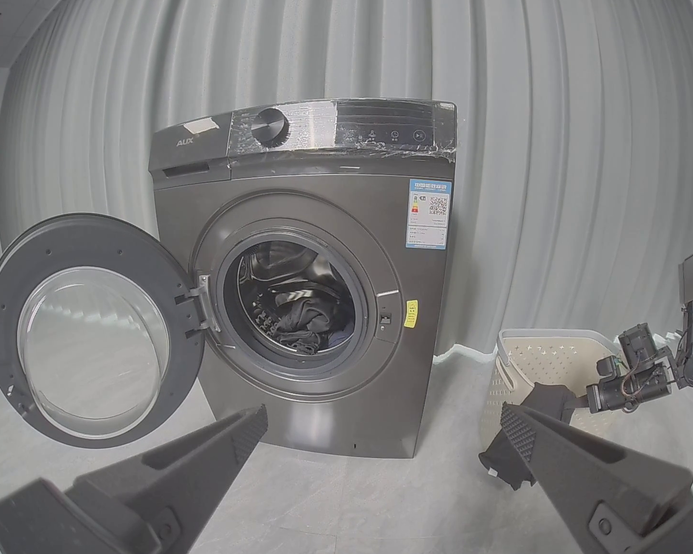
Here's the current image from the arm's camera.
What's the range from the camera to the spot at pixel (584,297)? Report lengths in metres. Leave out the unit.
0.884
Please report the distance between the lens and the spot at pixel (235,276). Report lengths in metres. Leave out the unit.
0.540
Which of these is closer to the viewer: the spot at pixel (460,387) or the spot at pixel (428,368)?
spot at pixel (428,368)
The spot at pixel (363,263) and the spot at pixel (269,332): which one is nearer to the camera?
spot at pixel (363,263)
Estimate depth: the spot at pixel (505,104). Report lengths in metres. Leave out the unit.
0.716
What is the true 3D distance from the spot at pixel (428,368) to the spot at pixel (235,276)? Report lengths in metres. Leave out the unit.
0.458
